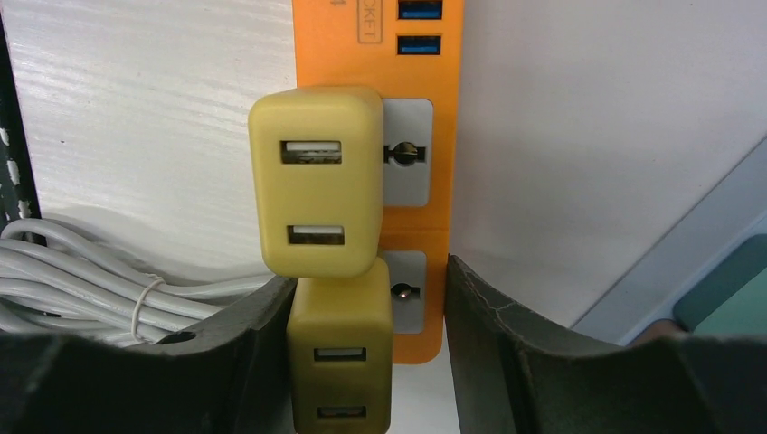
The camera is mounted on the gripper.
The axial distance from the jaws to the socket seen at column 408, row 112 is 1.7 cm.
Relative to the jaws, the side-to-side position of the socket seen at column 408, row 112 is 1.0 cm right.
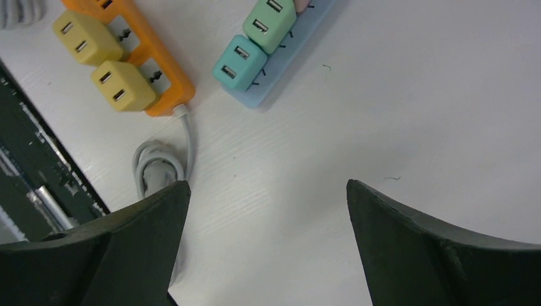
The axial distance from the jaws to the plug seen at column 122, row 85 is 10.6 cm.
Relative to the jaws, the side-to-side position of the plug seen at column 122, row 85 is 12.0 cm left.
